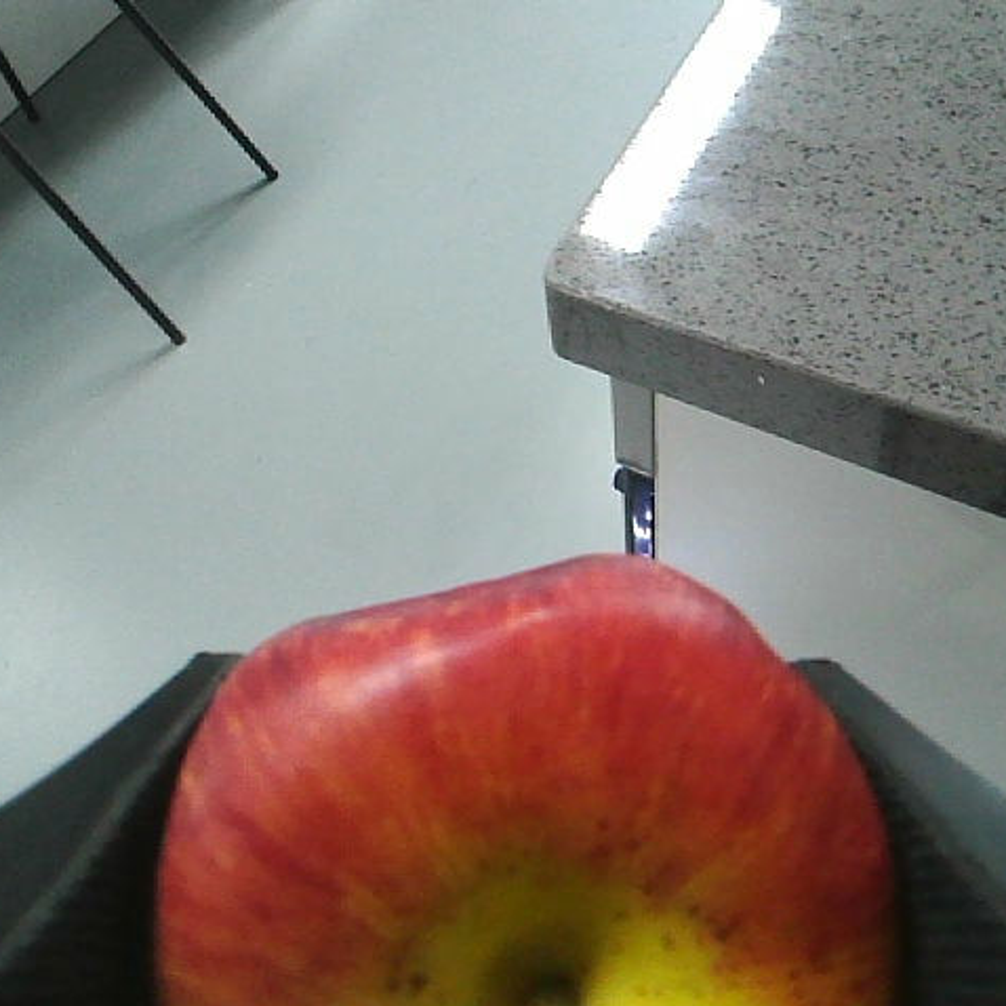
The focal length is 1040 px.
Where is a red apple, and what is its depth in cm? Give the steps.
Pixel: (525, 811)
Opposite edges: (177, 782), (868, 782)
Apparent size = 868 − 177 = 691 px
Actual size ≈ 5.9 cm
Distance from the camera = focal length × actual size ÷ apparent size = 1040 × 5.9 ÷ 691 = 8.9 cm
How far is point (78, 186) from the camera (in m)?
1.73
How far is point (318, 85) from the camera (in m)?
1.81
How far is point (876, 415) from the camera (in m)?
0.32
